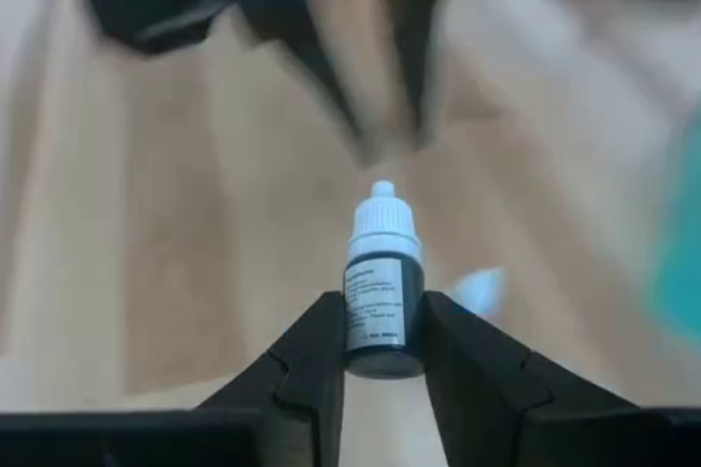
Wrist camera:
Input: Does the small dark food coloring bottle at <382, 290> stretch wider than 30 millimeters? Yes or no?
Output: no
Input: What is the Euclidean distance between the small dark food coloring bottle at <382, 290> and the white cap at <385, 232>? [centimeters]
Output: Around 1.5 centimeters, point to point.
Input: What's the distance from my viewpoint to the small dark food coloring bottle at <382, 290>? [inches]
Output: Maybe 3.9 inches.
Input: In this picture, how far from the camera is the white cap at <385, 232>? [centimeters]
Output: Somewhere near 10.7 centimeters.
